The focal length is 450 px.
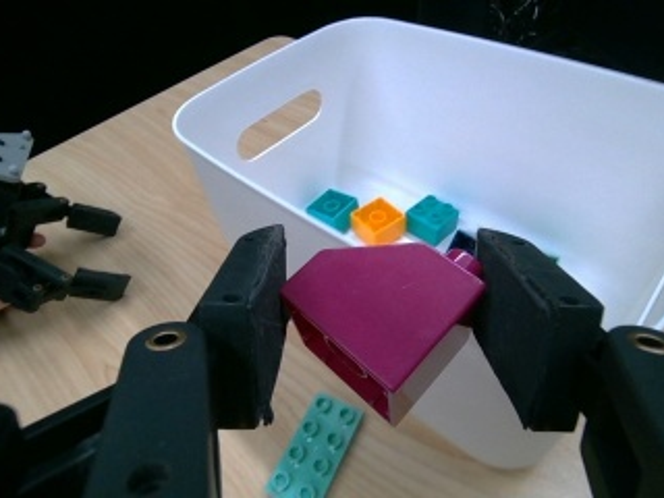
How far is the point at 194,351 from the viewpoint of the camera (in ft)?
0.218

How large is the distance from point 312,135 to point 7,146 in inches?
8.22

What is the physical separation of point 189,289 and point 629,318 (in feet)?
1.034

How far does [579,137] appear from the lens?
0.270 metres

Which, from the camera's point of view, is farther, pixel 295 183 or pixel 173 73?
pixel 173 73

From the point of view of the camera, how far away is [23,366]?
1.092 ft

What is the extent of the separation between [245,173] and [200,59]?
2.279 ft

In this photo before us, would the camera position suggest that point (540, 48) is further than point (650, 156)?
Yes

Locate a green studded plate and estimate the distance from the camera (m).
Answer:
[316,447], 0.260 m

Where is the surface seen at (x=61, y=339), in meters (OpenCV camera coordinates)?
(-0.206, 0.069, 0.346)

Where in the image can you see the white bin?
(631, 135)

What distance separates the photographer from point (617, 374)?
2.50 inches

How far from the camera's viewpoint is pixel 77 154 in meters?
0.519

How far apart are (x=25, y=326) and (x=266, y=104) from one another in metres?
0.258

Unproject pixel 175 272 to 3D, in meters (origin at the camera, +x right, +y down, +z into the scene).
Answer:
(-0.130, 0.020, 0.379)

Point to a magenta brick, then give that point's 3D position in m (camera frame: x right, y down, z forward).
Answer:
[389, 310], at (0.012, 0.013, 0.092)

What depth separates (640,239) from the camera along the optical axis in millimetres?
272

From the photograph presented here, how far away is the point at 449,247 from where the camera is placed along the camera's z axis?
0.337m

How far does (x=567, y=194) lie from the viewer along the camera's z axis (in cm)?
29.8

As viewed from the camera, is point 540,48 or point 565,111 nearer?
point 565,111
